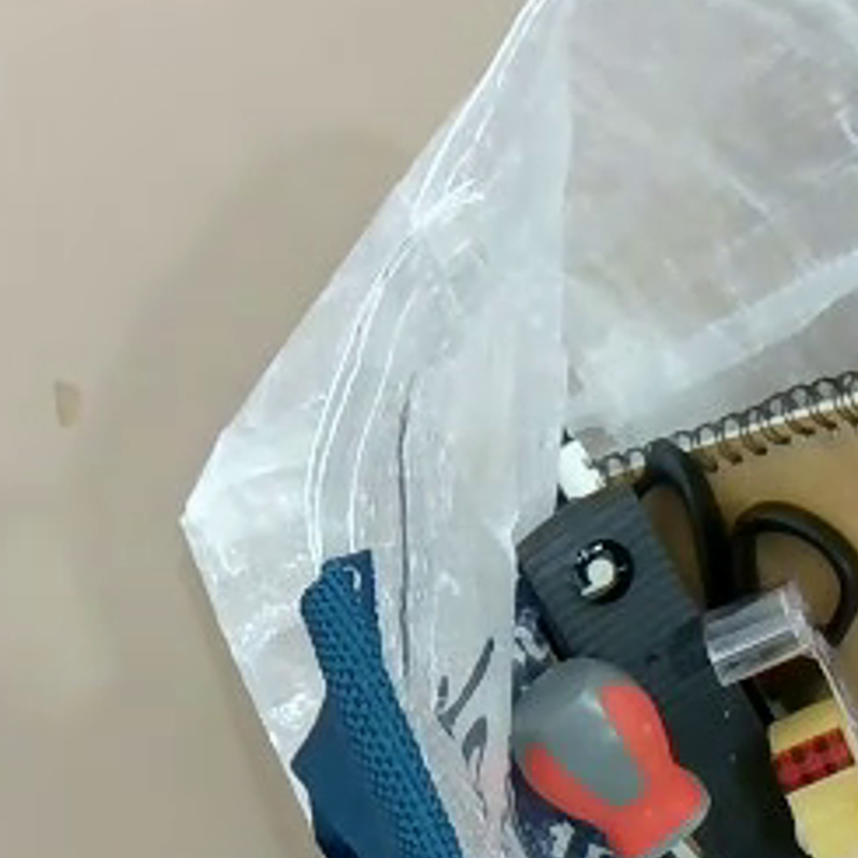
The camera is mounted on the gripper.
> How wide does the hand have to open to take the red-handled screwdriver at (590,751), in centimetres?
2.7 cm.
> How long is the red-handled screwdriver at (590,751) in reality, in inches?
1.8 in.
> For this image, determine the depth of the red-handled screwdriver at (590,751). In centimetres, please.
25.0 cm.
